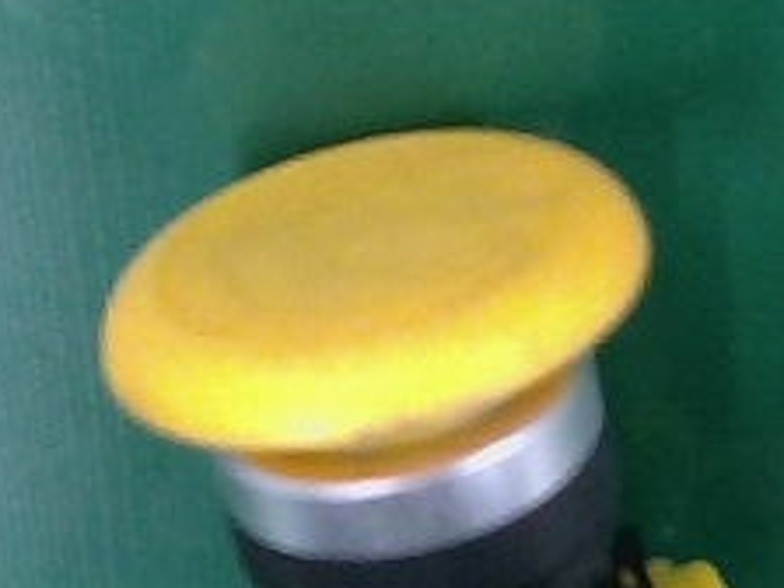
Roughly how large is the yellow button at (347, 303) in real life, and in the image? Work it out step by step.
Actual size: about 4.1 cm
Opposite edges: (107, 363), (644, 229)
Size in pixels = sqrt((644 - 107)^2 + (363 - 229)^2) = 553 px
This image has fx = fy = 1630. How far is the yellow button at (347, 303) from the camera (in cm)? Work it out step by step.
Distance from the camera = focal length * actual size / size in pixels = 1630 * 4.1 / 553 = 12.1 cm
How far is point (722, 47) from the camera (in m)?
0.131
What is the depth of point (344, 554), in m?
0.123
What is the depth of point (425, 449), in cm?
11.9
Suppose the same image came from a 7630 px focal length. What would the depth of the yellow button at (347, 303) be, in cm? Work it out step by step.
Distance from the camera = focal length * actual size / size in pixels = 7630 * 4.1 / 553 = 56.6 cm
